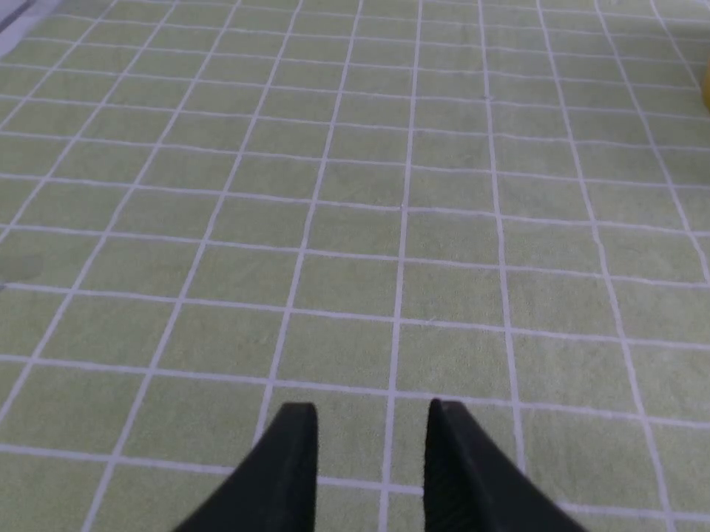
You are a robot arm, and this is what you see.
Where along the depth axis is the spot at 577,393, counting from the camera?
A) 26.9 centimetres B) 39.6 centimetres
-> A
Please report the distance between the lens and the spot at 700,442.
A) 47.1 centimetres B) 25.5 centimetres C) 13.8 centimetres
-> B
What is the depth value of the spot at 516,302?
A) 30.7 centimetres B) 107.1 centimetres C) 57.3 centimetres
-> A
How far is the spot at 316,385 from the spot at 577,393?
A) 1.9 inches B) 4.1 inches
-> B
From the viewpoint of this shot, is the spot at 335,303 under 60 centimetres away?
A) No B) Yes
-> B
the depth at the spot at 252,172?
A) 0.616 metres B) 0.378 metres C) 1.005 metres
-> B
